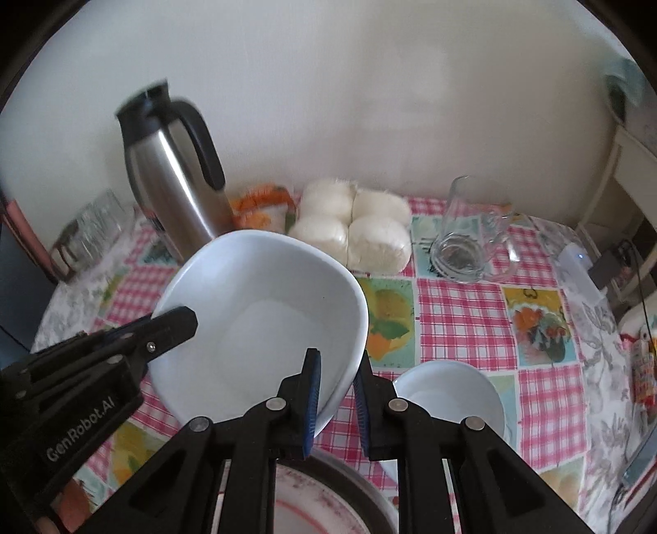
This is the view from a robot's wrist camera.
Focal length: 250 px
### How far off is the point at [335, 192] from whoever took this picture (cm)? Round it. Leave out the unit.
31

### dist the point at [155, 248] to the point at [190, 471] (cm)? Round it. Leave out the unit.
48

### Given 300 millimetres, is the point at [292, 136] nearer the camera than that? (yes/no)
No.

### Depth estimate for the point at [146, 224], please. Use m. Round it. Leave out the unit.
0.45

